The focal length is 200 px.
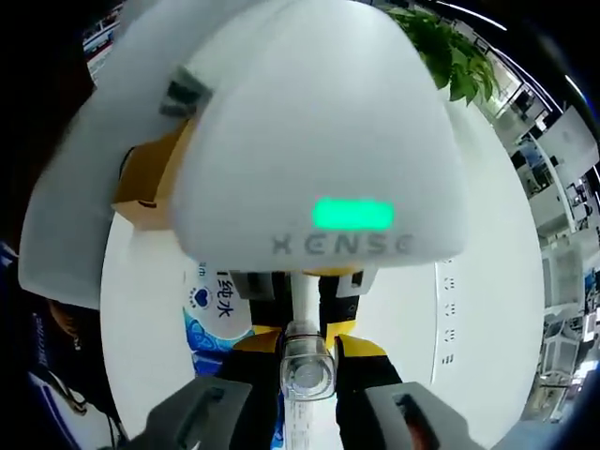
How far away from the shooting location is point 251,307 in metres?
0.115

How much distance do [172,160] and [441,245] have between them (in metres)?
0.386

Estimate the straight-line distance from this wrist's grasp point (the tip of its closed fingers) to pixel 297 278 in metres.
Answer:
0.112

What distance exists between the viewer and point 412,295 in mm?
242

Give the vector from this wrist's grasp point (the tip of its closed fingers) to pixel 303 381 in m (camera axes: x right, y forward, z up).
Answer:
(-0.014, -0.048, -0.013)

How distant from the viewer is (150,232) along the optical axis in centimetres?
23.3

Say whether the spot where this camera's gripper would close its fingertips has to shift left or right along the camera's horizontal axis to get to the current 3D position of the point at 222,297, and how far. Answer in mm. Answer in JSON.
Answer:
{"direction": "left", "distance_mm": 88}

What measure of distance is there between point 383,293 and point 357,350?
0.173 meters

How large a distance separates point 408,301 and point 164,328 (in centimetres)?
33.9

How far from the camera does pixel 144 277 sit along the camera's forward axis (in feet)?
0.702

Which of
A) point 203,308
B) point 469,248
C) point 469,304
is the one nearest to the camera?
point 203,308

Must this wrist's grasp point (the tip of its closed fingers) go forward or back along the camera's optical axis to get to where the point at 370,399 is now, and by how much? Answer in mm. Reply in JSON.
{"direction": "back", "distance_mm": 80}

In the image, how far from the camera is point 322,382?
0.080m

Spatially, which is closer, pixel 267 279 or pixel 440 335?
pixel 267 279

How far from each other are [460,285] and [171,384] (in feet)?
1.560

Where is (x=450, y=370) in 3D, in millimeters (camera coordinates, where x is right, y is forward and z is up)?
(234, 209, -213)

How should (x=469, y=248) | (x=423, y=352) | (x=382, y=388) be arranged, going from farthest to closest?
(x=469, y=248) → (x=423, y=352) → (x=382, y=388)

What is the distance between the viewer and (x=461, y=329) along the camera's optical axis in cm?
23.1

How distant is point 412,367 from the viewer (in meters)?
0.212

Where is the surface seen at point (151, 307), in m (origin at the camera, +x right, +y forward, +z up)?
(-0.223, 0.203, -0.094)

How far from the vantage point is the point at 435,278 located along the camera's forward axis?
0.829ft

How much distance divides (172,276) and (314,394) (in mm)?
239

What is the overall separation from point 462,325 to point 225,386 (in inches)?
13.85

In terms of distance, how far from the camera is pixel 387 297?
23.9 cm

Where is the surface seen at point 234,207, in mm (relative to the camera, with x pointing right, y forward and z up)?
(-11, 27, 5)

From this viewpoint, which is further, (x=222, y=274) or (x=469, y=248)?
(x=469, y=248)
